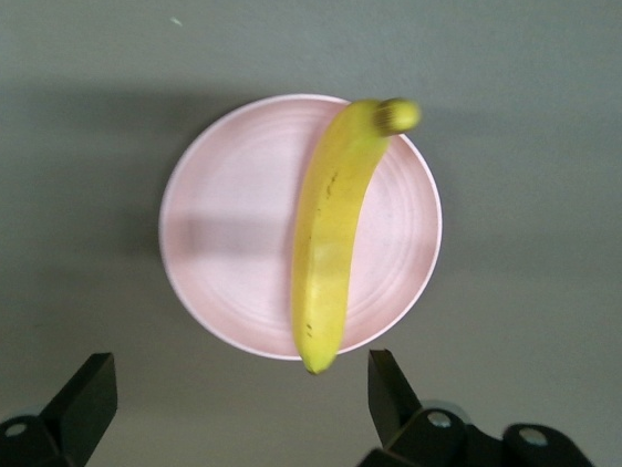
The gripper should point straight at the banana at pixel x=352, y=145. How far must it move in each in-plane direction?
[a] right by 0.066 metres, down by 0.083 metres
[b] right by 0.066 metres, up by 0.083 metres
[c] left by 0.066 metres, down by 0.083 metres
[d] left by 0.066 metres, up by 0.083 metres

b

where's the pink plate at pixel x=229, y=200 from the tool tip, lateral vertical and depth
[a] left by 0.017 metres, down by 0.044 metres, forward by 0.152 metres
[b] left by 0.017 metres, up by 0.044 metres, forward by 0.152 metres

b

If the hand keeps moving straight where it points, how far until the fingertips are level with the banana at pixel x=352, y=145?
[a] 0.063 metres
[b] 0.129 metres
[c] 0.031 metres
[d] 0.015 metres

b

